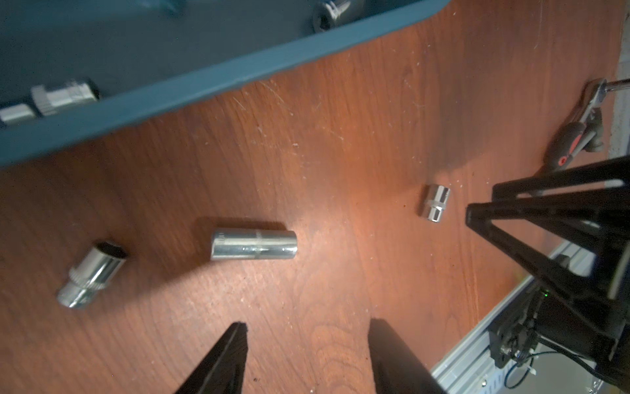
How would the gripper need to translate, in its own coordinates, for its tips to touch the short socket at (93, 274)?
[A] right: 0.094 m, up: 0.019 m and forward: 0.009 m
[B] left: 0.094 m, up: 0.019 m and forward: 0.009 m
B

